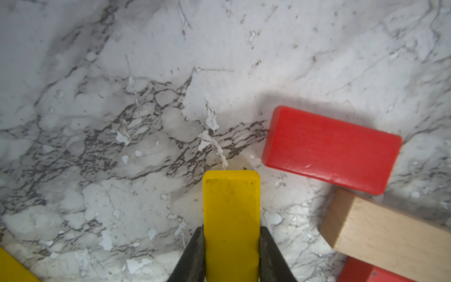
In the wrist camera view, aligning the jaws with the yellow bar near column 231, row 207 takes a move of 0.1 inches right and 1.0 inches up.
The yellow bar near column 231, row 207 appears at a camera distance of 3.2 inches.
